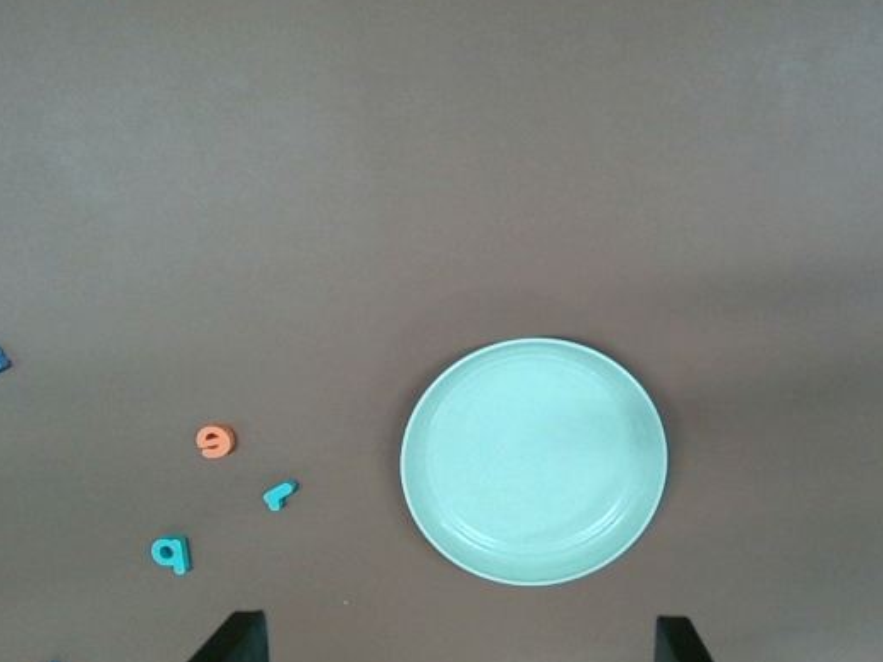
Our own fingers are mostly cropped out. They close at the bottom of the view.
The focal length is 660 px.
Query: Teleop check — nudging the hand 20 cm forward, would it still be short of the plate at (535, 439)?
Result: yes
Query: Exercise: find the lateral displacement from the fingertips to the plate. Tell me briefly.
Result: About 3.2 cm right, I think.
